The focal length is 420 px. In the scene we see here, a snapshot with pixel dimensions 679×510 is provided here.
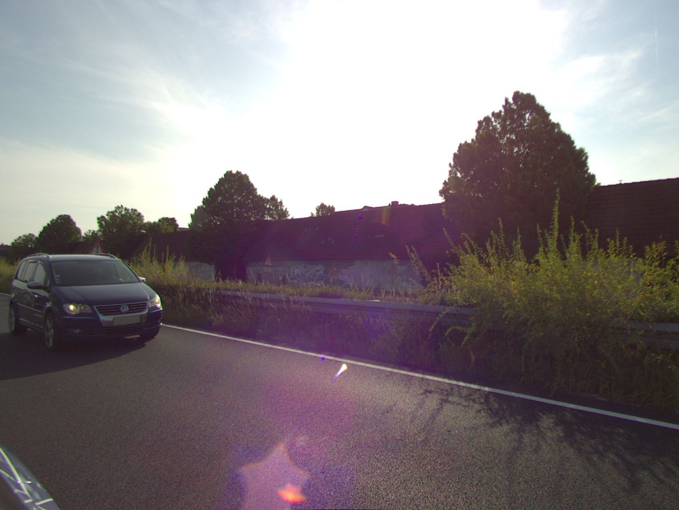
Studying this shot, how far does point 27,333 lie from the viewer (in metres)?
8.34

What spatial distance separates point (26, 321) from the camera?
8282 mm

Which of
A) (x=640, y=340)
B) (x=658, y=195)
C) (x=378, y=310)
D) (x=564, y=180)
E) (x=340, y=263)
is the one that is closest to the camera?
(x=640, y=340)

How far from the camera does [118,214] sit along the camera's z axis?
66.3 metres

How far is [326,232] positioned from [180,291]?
25.8m

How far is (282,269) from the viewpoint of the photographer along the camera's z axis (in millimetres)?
39036

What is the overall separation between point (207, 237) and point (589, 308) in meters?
40.3

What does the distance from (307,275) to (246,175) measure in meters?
15.7

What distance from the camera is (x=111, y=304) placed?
29.3ft

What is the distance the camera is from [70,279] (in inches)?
402

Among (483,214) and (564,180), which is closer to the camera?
(564,180)

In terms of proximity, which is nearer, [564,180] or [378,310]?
[378,310]

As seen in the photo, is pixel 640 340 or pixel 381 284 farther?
pixel 381 284

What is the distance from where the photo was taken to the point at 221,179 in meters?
44.3

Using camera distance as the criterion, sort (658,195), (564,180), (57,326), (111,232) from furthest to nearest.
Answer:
(111,232)
(658,195)
(564,180)
(57,326)

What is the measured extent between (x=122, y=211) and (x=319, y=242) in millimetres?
42523

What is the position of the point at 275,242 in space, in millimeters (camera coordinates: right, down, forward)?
(-6248, -1173, 41573)

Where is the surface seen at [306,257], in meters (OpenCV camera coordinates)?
(-2.88, 0.23, 36.59)

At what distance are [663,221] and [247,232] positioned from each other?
1312 inches

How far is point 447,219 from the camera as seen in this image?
2987cm

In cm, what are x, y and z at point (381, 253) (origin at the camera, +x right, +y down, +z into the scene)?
(309, -13, 3145)

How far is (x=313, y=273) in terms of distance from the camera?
36.2 metres

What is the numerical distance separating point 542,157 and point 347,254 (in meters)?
16.3
